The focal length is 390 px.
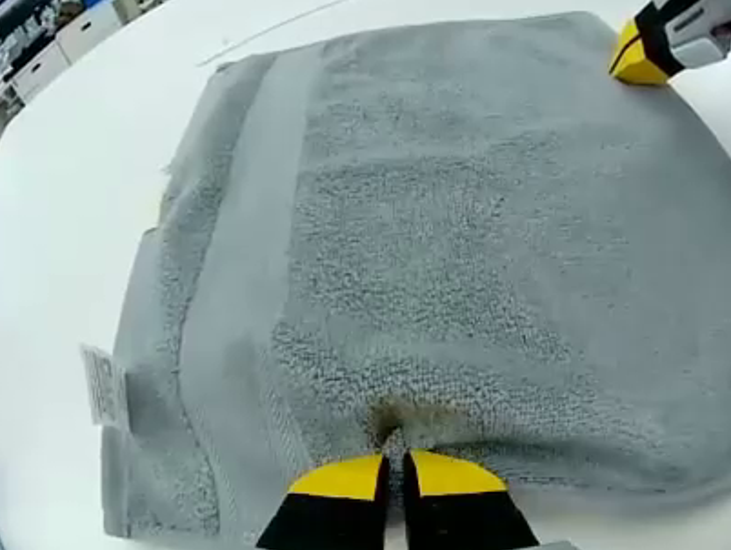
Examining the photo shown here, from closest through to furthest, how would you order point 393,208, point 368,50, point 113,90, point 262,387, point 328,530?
point 328,530
point 262,387
point 393,208
point 368,50
point 113,90

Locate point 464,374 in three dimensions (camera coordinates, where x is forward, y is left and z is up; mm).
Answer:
(114, -30, -31)

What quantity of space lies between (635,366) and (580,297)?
1.30 inches

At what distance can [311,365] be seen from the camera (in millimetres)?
127

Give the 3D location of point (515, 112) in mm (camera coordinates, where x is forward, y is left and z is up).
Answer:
(186, -80, 90)

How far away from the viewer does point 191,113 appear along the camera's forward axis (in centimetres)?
27.3

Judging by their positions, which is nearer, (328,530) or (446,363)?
(328,530)

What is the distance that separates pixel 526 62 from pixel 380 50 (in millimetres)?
100

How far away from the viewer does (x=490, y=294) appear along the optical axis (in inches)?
5.17

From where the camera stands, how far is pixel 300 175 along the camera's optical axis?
0.181 meters

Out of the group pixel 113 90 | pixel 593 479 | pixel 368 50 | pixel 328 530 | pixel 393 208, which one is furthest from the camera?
pixel 113 90

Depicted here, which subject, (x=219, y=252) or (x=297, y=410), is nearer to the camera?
(x=297, y=410)

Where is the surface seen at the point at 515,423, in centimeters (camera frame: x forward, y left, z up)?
(10.4, -4.4, -4.5)

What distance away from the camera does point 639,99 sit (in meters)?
0.181

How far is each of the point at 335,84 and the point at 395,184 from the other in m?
0.101

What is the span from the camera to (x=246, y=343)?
13.8 centimetres

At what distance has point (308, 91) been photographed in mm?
222

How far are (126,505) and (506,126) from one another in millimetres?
255

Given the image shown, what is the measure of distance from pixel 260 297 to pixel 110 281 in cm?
12.3

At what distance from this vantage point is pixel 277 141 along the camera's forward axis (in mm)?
201

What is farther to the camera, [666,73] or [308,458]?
[666,73]

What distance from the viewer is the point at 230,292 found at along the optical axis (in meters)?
0.155
